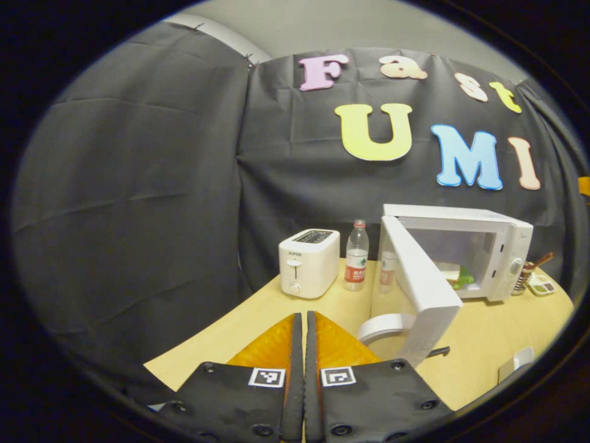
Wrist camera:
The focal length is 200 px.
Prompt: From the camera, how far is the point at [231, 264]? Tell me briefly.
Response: The point at [231, 264] has a depth from the camera of 895 mm.

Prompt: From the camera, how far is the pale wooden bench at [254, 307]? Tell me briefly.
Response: The pale wooden bench at [254, 307] has a depth from the camera of 497 mm.

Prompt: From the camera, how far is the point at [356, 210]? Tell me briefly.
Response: The point at [356, 210] has a depth from the camera of 791 mm.

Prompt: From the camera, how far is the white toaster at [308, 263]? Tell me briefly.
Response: The white toaster at [308, 263] has a depth from the camera of 504 mm.

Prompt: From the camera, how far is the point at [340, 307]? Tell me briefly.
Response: The point at [340, 307] has a depth from the camera of 478 mm.

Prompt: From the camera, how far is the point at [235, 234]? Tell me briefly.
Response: The point at [235, 234] has a depth from the camera of 920 mm.

